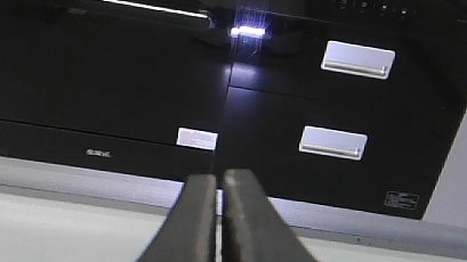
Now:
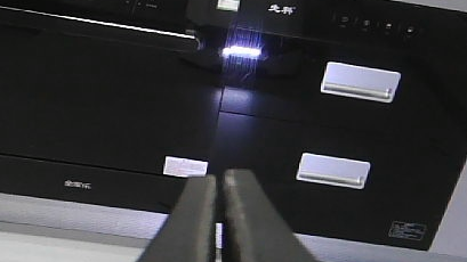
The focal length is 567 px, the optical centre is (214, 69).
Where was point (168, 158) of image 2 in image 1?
[181, 130]
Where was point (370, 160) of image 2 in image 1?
[367, 133]
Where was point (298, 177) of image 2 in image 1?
[300, 148]
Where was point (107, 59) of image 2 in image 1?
[127, 37]
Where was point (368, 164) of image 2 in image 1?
[365, 137]
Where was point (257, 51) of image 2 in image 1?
[262, 31]
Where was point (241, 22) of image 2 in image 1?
[249, 3]
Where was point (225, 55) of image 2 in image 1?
[233, 34]
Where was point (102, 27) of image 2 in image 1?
[123, 7]
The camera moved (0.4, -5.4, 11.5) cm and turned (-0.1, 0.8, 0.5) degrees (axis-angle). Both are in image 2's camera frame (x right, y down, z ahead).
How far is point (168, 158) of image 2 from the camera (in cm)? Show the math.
In image 1: (181, 130)
Lens distortion: small
Corrected for the turn = (181, 130) rotated by (0.1, -0.8, -0.5) degrees = (174, 129)
Parallax in y = 129 - 158 = -29 px
Pixels from centre = 129 - 69 = 60 px
Depth = (focal length * move down - pixels from centre * move ahead) / parallax = (567 * (-5.4) - 60 * 11.5) / (-29) = (-3061.8 - 690) / (-29) = -3751.8 / (-29) = 129.4 cm
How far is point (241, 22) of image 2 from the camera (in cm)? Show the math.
In image 1: (249, 3)
Lens distortion: small
Corrected for the turn = (249, 3) rotated by (0.1, -0.8, -0.5) degrees = (240, 2)
Parallax in y = 2 - 22 = -20 px
Pixels from centre = 2 - 69 = -67 px
Depth = (focal length * move down - pixels from centre * move ahead) / parallax = (567 * (-5.4) - (-67) * 11.5) / (-20) = (-3061.8 - (-770.5)) / (-20) = -2291.3 / (-20) = 114.6 cm
